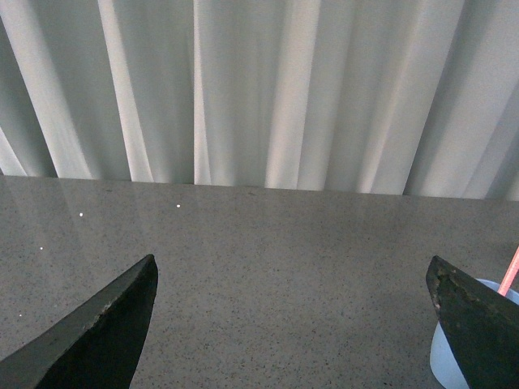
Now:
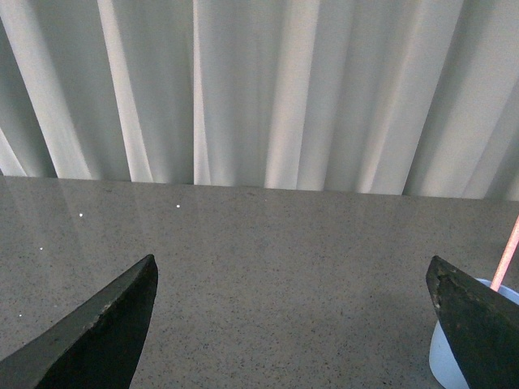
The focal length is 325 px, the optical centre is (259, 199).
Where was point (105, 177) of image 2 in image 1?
[105, 176]
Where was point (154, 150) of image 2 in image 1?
[154, 149]
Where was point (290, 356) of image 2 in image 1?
[291, 357]
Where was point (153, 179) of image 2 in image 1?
[153, 179]
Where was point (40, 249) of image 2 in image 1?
[41, 248]
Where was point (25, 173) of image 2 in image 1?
[25, 173]
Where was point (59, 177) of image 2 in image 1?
[59, 176]
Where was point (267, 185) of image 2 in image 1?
[267, 185]
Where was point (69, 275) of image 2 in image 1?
[69, 275]
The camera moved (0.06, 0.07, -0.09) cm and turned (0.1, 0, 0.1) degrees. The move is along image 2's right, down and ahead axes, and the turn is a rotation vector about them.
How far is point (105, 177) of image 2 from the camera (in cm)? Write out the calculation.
Same point in image 1: (105, 176)
Lens distortion: small
Corrected for the turn = (105, 176) rotated by (-0.1, 0, -0.1) degrees = (105, 177)
Parallax in x = 105 - 105 = 0 px, too small to triangulate
Depth by eye ≈ 71.3 cm
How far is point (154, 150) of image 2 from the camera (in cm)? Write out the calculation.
Same point in image 1: (154, 149)
Lens distortion: small
Corrected for the turn = (154, 149) rotated by (-0.1, 0, -0.1) degrees = (154, 150)
Parallax in x = 154 - 154 = 0 px, too small to triangulate
Depth by eye ≈ 64.2 cm
